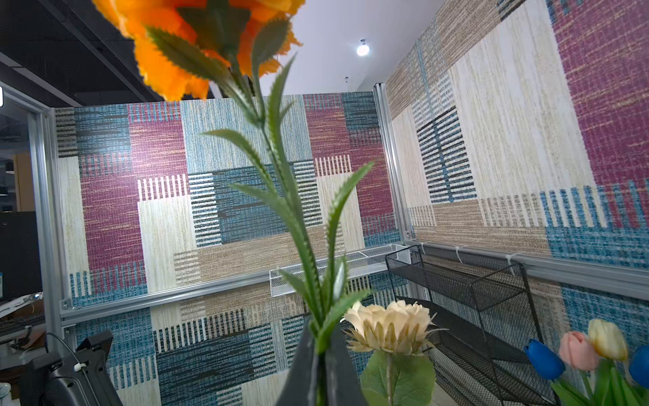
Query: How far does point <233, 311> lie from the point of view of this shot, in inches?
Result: 27.5in
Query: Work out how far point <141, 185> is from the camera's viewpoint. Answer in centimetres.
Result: 65.8cm
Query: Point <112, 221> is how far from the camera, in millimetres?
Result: 636mm
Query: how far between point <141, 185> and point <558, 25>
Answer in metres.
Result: 0.964m
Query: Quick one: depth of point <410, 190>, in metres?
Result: 0.789m
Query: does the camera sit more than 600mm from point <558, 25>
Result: no
